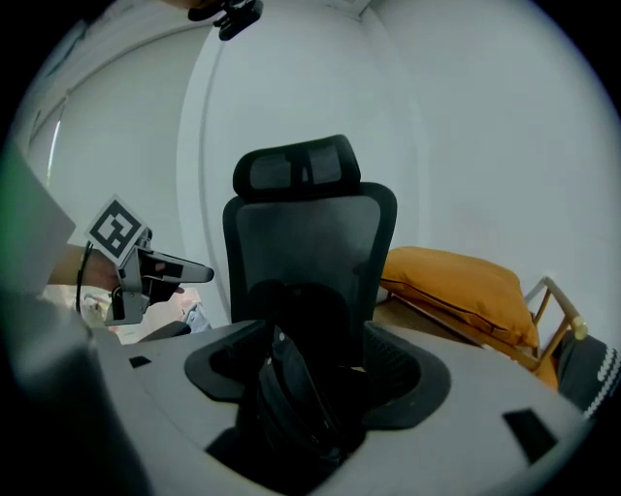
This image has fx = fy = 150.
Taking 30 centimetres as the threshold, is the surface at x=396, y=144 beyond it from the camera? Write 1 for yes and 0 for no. 1
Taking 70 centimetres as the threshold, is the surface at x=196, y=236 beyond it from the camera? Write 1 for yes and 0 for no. 0
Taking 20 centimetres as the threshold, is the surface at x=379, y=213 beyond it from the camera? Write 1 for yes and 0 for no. 1
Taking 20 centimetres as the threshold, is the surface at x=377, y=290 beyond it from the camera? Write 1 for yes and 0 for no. 1
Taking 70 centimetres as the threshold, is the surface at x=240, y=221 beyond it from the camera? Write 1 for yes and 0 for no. 0
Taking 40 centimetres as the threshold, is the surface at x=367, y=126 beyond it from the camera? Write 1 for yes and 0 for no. 1
